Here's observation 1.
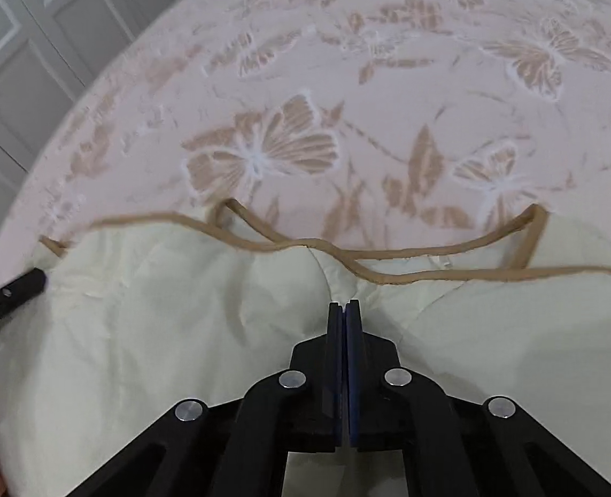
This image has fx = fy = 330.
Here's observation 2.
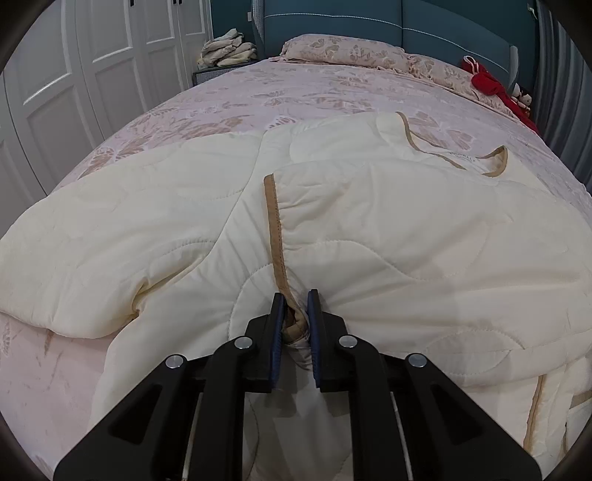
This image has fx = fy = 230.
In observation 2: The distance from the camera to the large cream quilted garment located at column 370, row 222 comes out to 12.2 cm.
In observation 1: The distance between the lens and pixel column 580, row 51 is 19.1 cm.
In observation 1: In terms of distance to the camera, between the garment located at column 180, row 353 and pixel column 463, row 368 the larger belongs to the garment located at column 180, row 353.
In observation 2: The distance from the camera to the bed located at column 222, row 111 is 33.6 cm.
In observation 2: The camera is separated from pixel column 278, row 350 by 7.4 cm.
